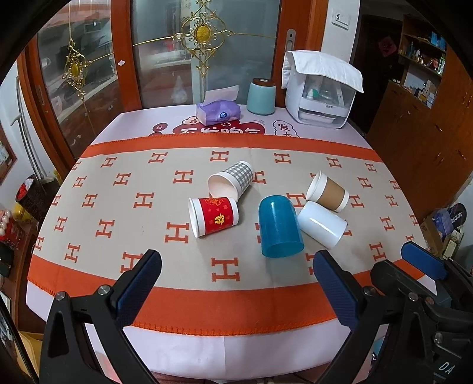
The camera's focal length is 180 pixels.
To end up at the red paper cup near (x=210, y=215), should the glossy white cup near (x=317, y=221) be nudged left or right? Return JSON.
Answer:
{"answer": "left"}
To bring the red paper cup near (x=210, y=215) to the brown-sleeved paper cup near (x=324, y=191), is the motion to the right or to the left in the image? Return JSON.
Answer:
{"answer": "right"}
Which way, up or down in the image, would the brown-sleeved paper cup near (x=324, y=191) have to slide to end up at the purple tissue pack? Return JSON.
Answer:
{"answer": "up"}
Going from the translucent blue plastic cup near (x=280, y=231) to the red paper cup near (x=210, y=215), what are the camera-frame left/right, up/down and forward/back distances? Measure in centimetres. Positive means right and down and forward. Return JSON.
Answer:
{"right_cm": -11.3, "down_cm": -2.6, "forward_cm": 1.0}
Relative position in the image: is the purple tissue pack right or left of the glossy white cup near (x=317, y=221)? Return JSON.
Answer:
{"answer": "left"}
